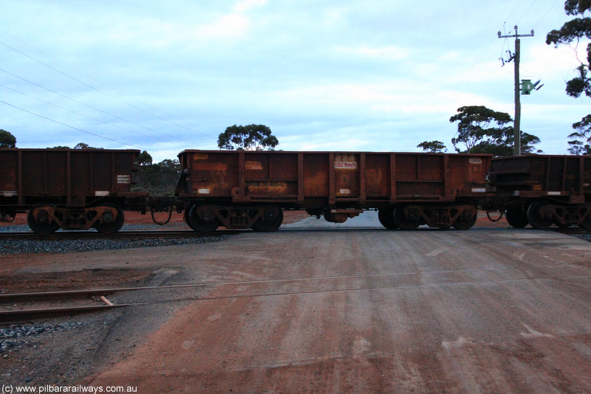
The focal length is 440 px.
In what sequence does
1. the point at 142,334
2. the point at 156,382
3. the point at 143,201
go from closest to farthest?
1. the point at 156,382
2. the point at 142,334
3. the point at 143,201

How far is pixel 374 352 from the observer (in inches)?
182

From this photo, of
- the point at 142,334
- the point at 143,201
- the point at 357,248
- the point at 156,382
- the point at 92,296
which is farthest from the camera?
the point at 143,201

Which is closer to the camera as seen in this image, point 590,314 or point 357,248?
point 590,314

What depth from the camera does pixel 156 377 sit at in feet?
13.3

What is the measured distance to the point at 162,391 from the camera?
12.6 ft

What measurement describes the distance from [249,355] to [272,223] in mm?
9878

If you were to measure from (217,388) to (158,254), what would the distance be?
6509 mm

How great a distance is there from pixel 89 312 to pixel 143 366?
2.16 meters

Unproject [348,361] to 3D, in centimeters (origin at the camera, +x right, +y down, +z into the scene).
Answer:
(53, 166, 442)

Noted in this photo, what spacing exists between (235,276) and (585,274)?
6.17 meters

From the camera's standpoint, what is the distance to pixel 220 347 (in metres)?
4.73

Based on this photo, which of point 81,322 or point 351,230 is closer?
point 81,322

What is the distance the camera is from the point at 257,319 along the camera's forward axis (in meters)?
5.49

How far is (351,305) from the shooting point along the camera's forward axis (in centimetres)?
602

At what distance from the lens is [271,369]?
4266mm

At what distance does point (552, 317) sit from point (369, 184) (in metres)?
9.36

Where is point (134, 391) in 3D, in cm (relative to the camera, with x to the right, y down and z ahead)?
(-140, 169, 382)

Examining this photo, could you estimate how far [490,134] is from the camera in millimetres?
43969

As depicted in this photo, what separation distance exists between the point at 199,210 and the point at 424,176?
7.62 metres

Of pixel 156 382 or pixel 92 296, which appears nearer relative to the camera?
pixel 156 382

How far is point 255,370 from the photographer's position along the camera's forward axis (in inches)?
167

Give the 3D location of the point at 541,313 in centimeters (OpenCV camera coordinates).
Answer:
(325, 154, 582)
